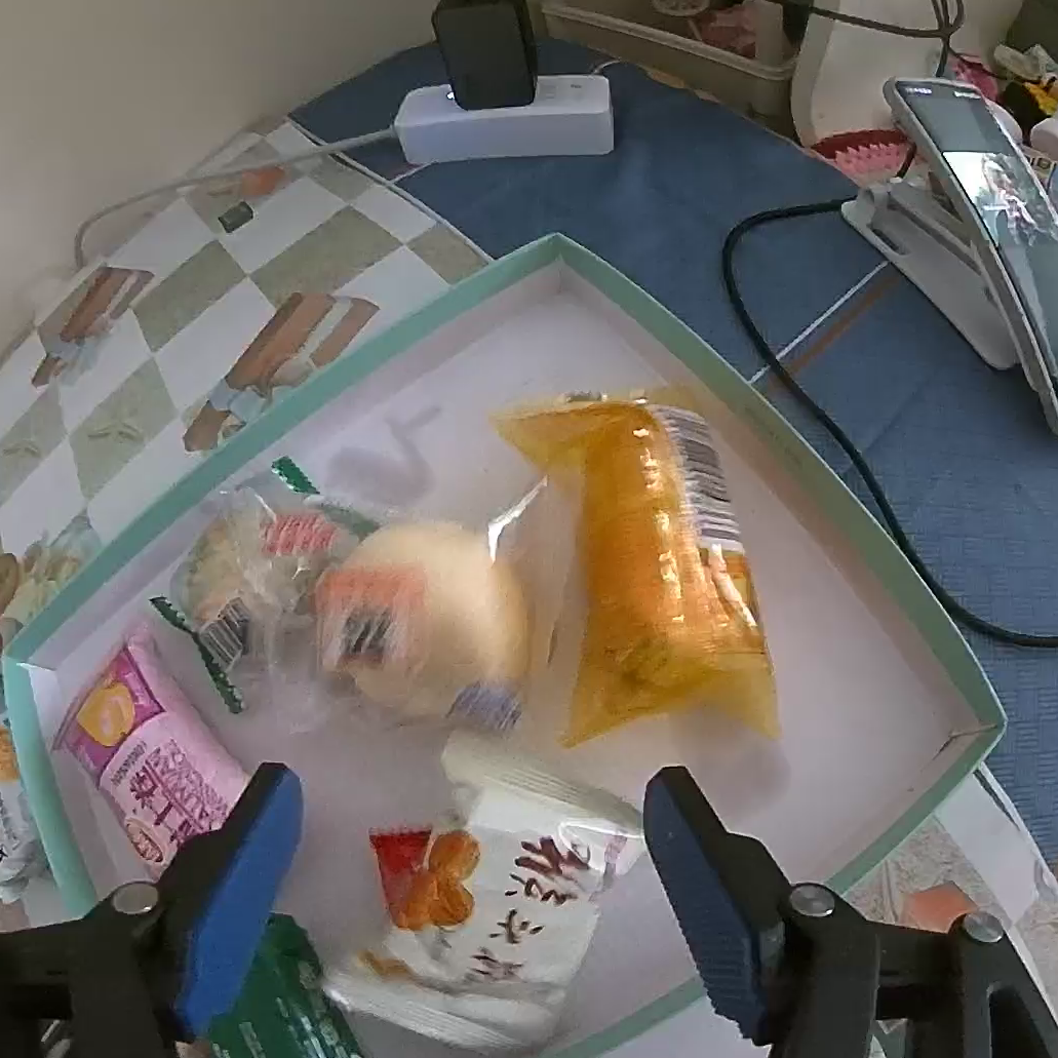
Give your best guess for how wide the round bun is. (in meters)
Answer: ~0.057 m
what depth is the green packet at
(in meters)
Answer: ~0.154 m
